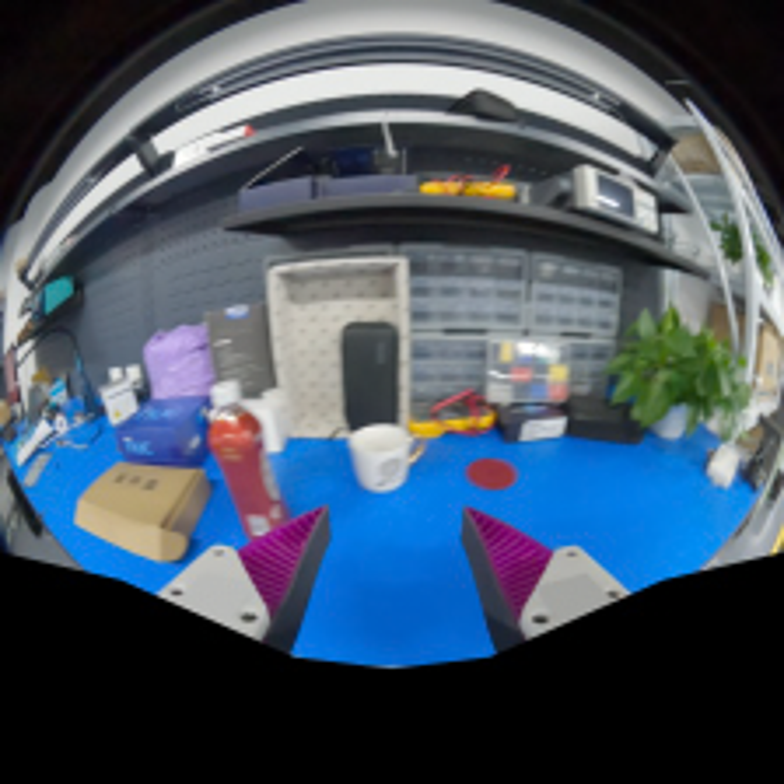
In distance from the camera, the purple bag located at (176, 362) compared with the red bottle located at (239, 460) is farther.
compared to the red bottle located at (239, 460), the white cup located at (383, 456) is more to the right in this shot.
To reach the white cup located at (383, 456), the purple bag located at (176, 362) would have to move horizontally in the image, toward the right.
